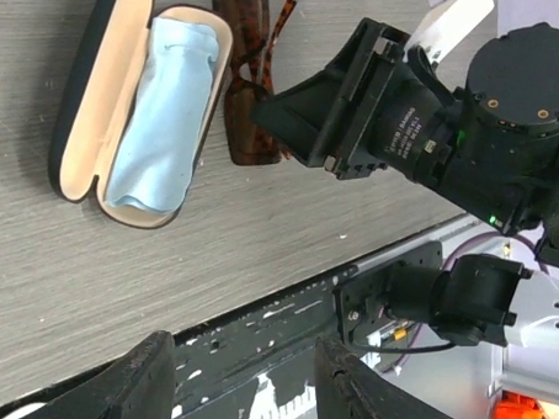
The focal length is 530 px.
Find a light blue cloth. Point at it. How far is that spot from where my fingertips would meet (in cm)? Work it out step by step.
Where the fingertips would meet: at (243, 344), depth ≈ 14.9 cm
Light blue cloth: at (153, 171), depth ≈ 35.5 cm
Ahead = object depth − fingertip depth = 35.5 − 14.9 = 20.6 cm
Right of the fingertips ≈ -6.3 cm
Down from the fingertips ≈ -9.0 cm
Straight-line distance = √(ahead² + right² + down²) = √(20.6² + (-6.3)² + (-9.0)²) = 23.3 cm
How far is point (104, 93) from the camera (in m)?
0.33
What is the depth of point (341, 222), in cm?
54.5
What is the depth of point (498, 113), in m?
0.25
